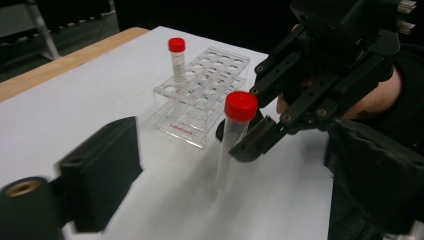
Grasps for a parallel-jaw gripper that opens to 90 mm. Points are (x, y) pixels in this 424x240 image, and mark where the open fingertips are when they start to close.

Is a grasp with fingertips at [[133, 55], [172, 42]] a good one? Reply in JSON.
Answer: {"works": false, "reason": "misses"}

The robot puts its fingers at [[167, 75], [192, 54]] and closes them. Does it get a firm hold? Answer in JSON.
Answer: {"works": true}

